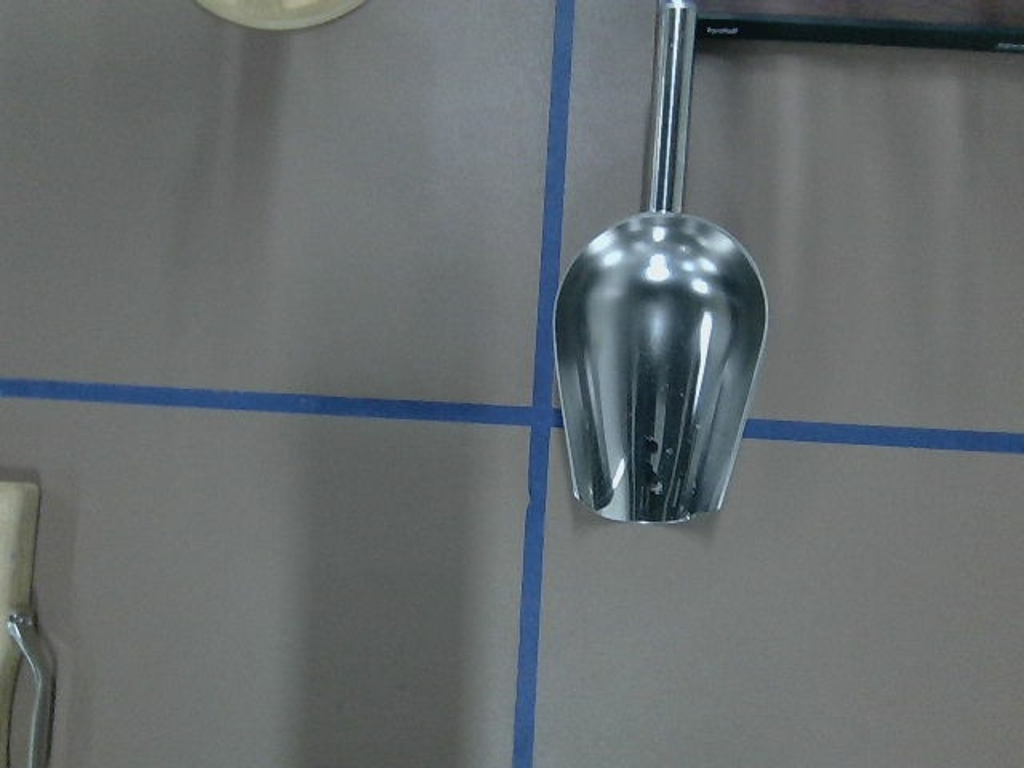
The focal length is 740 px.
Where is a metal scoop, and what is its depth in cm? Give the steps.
Pixel: (663, 304)
Endpoints: (576, 260), (751, 260)
Size in pixels = 751 - 576 = 175 px
Actual size ≈ 7.9 cm
Depth = focal length × actual size / size in pixels = 740 × 7.9 / 175 = 33.4 cm
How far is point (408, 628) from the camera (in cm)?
37.4
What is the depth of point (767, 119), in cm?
38.3
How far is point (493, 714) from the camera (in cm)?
36.8
